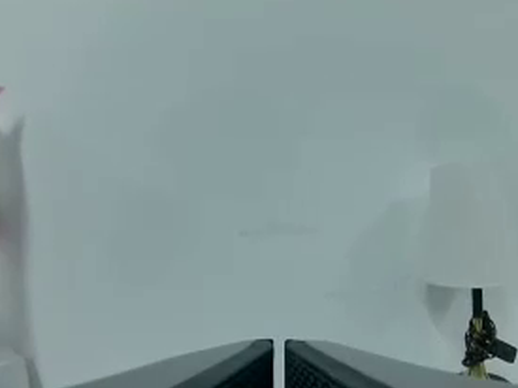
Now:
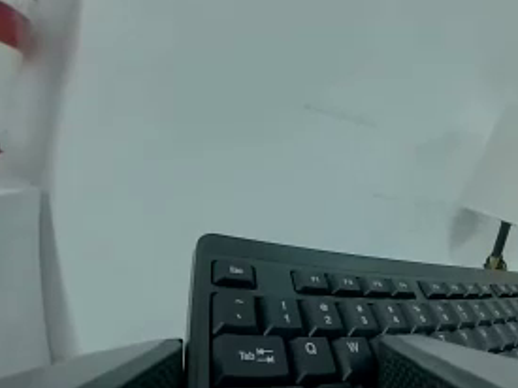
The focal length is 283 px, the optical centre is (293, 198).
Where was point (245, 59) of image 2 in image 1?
[176, 202]
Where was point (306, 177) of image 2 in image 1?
[262, 299]
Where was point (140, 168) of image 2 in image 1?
[107, 325]
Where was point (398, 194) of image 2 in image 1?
[359, 286]
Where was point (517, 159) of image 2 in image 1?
[460, 218]
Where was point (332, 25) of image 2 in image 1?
[246, 147]
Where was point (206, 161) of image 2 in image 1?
[164, 306]
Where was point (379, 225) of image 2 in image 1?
[350, 322]
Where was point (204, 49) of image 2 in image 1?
[137, 202]
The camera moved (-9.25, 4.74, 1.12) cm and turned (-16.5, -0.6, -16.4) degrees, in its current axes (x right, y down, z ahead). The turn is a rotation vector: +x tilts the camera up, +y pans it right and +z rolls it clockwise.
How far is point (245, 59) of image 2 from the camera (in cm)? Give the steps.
Same point in image 1: (176, 202)
Lens distortion: too large to triangulate
Depth ≈ 42.8 cm
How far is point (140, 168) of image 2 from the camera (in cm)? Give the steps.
Same point in image 1: (107, 325)
Lens distortion: too large to triangulate
Depth ≈ 44.9 cm
